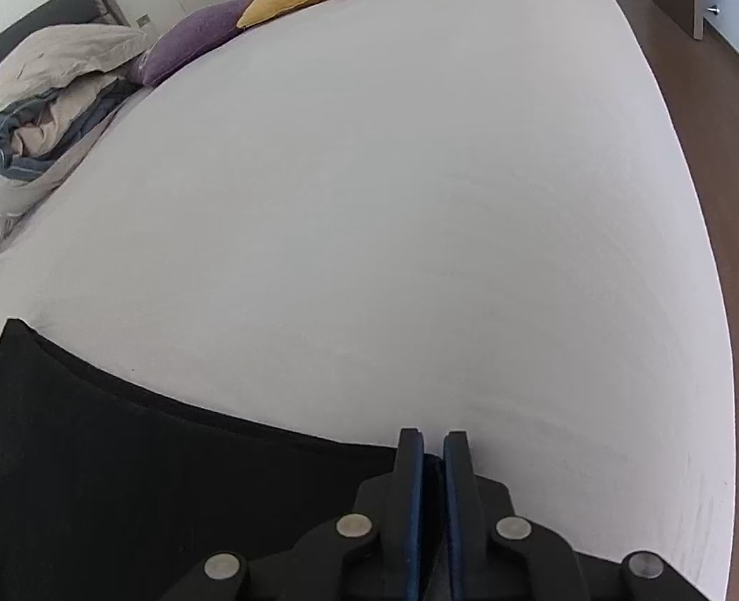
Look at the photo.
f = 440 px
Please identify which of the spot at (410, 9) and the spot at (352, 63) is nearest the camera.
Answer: spot at (352, 63)
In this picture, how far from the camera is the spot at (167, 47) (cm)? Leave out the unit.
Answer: 89.8
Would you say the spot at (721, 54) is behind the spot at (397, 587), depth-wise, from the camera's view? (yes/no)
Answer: Yes.
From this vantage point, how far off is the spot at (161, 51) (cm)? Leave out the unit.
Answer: 90.1
